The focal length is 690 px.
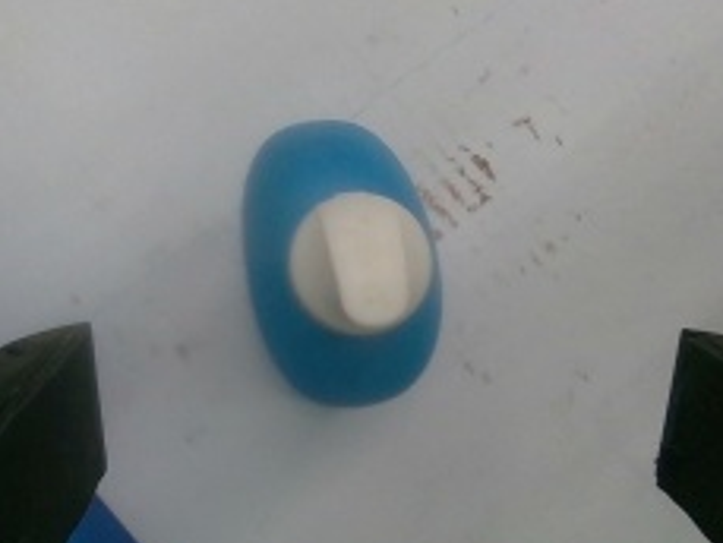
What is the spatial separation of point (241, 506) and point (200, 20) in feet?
0.809

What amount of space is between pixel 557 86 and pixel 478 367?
0.155 meters

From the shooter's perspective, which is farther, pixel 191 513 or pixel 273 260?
pixel 191 513

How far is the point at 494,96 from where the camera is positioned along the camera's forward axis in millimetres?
372

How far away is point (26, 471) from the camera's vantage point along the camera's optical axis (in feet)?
0.239

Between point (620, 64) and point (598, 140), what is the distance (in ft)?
0.145

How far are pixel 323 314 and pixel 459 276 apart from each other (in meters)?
0.212

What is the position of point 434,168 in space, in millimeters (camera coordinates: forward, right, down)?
(362, 37, -52)

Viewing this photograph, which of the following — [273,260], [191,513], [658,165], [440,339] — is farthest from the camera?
[658,165]

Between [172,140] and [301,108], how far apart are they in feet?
0.222

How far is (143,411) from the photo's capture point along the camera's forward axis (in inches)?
12.79

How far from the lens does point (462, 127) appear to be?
36.8 centimetres

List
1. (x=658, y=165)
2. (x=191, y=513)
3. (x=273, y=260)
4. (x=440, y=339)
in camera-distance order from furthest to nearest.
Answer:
(x=658, y=165), (x=440, y=339), (x=191, y=513), (x=273, y=260)

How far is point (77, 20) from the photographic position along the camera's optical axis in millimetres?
345

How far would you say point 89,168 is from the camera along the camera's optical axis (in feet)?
1.102

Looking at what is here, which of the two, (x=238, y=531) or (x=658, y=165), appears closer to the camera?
(x=238, y=531)

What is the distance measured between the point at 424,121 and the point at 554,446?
18.0cm

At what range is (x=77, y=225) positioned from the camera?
331 millimetres

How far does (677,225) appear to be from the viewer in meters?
0.378

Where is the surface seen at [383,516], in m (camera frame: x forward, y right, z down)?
(0.336, 0.011, 0.122)

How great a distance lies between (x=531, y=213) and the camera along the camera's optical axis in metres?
0.367

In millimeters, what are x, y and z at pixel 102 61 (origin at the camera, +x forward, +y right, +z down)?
(344, -131, -106)

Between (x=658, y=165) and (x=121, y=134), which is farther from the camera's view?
(x=658, y=165)
